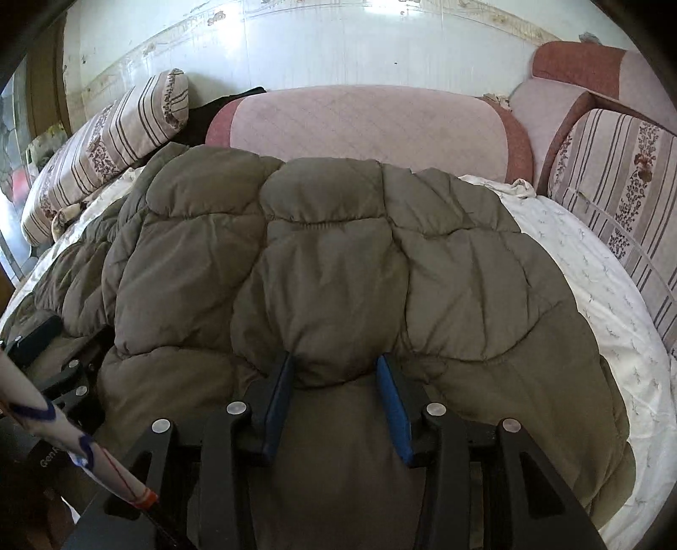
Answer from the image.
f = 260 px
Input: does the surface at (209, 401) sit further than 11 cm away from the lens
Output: no
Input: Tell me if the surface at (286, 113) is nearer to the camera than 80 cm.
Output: yes
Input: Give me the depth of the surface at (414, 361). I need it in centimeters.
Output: 11.5 cm
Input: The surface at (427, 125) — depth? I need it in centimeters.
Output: 44.1 cm
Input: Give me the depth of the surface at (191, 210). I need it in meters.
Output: 0.146 m
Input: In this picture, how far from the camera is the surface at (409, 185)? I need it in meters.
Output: 0.189 m
